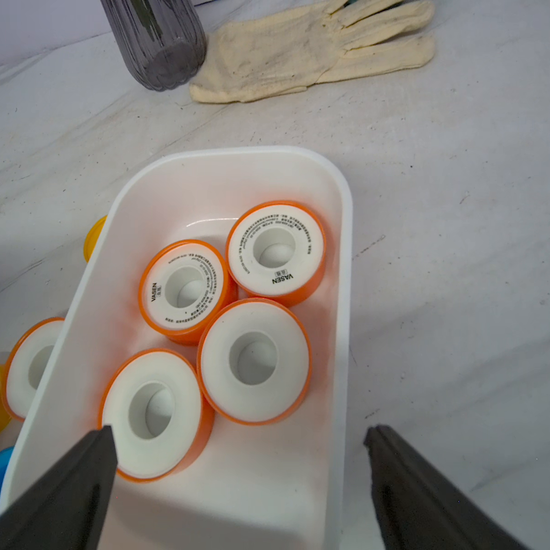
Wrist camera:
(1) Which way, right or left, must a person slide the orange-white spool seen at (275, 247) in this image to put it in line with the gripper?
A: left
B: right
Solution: A
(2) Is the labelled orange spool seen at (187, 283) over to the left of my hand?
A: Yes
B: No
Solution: A
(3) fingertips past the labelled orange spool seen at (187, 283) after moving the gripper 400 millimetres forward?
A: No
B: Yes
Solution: B
